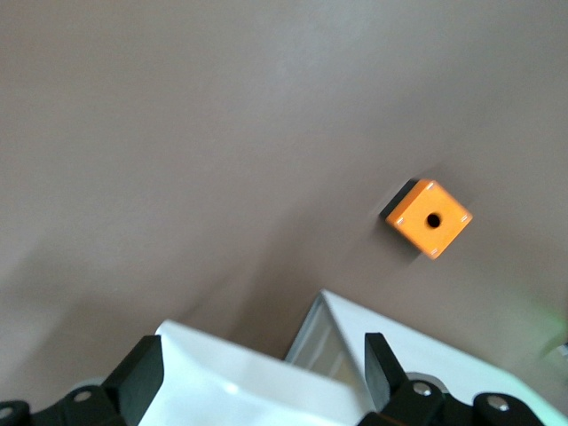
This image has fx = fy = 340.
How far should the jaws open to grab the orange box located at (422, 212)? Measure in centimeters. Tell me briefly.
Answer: For the orange box located at (422, 212), the width is 10 centimeters.
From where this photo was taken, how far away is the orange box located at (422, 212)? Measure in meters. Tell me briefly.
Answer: From the viewpoint of this photo, the orange box located at (422, 212) is 0.44 meters away.
